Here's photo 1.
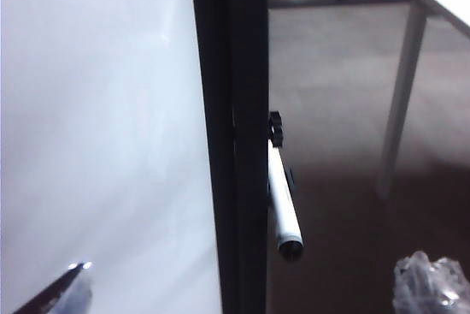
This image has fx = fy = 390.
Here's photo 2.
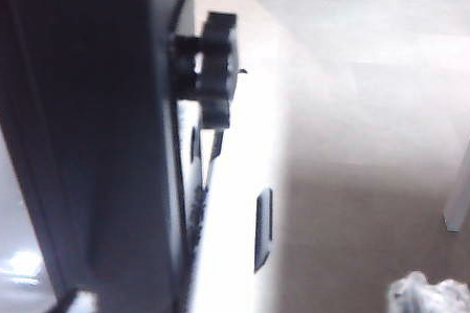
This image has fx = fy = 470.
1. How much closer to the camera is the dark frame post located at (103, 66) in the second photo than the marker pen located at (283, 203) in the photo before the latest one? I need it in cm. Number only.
18.8
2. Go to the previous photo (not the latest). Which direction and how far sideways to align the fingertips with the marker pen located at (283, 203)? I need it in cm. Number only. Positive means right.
1.0
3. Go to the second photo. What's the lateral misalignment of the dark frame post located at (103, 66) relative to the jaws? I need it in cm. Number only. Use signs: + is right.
-2.0
